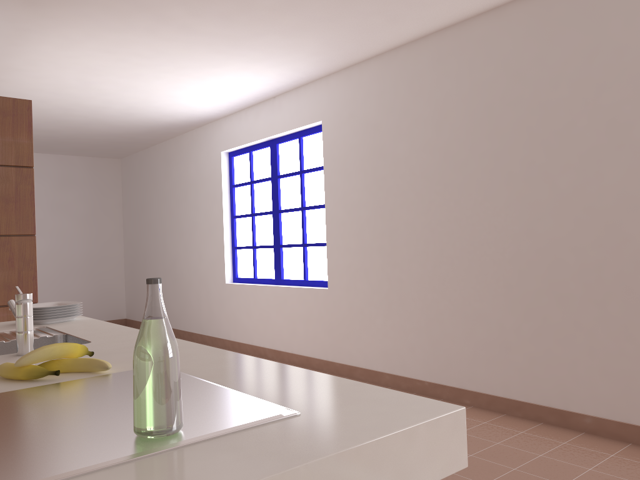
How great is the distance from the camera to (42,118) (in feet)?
18.7

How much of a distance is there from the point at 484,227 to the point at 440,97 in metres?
0.94

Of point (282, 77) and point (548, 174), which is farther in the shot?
point (282, 77)

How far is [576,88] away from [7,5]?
10.5 feet

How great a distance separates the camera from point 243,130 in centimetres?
567

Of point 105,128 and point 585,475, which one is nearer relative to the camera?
point 585,475

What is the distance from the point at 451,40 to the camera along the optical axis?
3.67 m

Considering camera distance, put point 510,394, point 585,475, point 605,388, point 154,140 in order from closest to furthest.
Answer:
point 585,475
point 605,388
point 510,394
point 154,140

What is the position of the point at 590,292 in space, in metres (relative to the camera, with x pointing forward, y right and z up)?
(3.00, 1.47, -0.28)

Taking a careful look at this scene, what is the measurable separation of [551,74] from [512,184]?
656mm

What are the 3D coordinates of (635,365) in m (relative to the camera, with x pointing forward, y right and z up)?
(2.84, 1.62, -0.64)

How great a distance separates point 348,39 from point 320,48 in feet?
0.82

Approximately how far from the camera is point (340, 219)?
179 inches

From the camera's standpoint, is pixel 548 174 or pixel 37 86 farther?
pixel 37 86

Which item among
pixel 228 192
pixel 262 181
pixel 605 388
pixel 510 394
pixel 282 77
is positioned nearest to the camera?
pixel 605 388

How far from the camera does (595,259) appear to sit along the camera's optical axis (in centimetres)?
298

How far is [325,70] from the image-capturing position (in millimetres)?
4510

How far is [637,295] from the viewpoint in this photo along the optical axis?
9.26ft

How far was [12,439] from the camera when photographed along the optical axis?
818 millimetres

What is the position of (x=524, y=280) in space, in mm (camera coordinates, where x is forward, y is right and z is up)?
(3304, 1216, -240)

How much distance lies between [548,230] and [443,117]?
106 centimetres

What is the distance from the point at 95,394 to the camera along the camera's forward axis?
3.51ft

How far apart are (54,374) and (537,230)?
9.06ft
